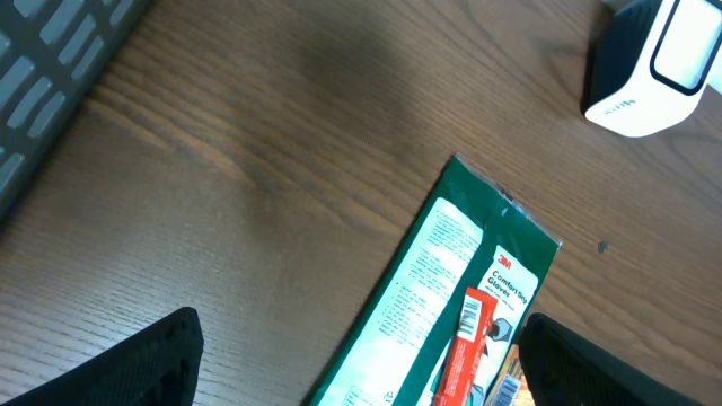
Operator: Which side edge of the image is the white scanner not close to, right or left?
Robot: left
Operator: If the image were rotated by 180 degrees, would the white scanner lie to the right or left of the red bar wrapper?
Robot: left
Operator: After turning the picture upside down, would the green packet near (477, 244) end up nearer the top edge than the white scanner?
Robot: yes
Operator: If objects in the photo were listed from top to bottom, which of the red bar wrapper or the white scanner would come later?
Robot: the red bar wrapper
Operator: Does a leftward nudge carry the green packet near (477, 244) toward the centre or away from the centre of the image?
Robot: toward the centre
Operator: Should a hand pushing the red bar wrapper toward the gripper rest on its right side, camera's view?
Robot: yes
